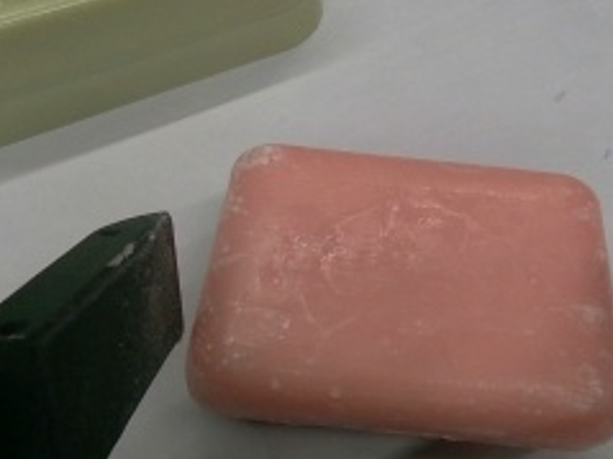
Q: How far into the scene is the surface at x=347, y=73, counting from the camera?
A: That's 161 millimetres.
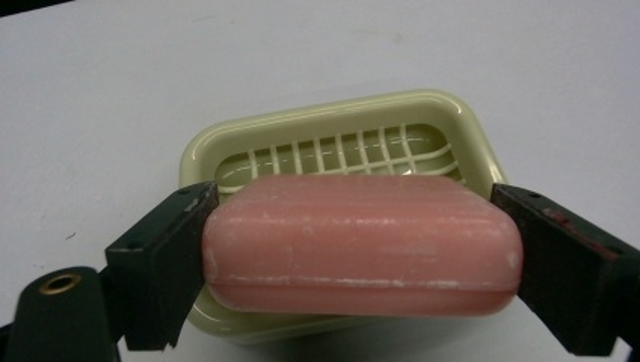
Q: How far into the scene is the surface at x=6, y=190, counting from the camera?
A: That's 165 millimetres.
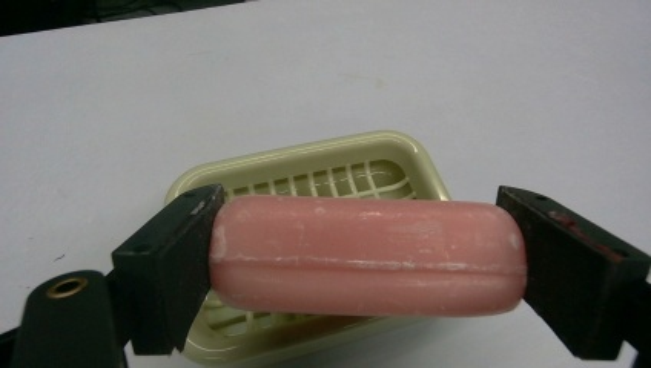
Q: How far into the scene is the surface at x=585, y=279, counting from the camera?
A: That's 66 millimetres.
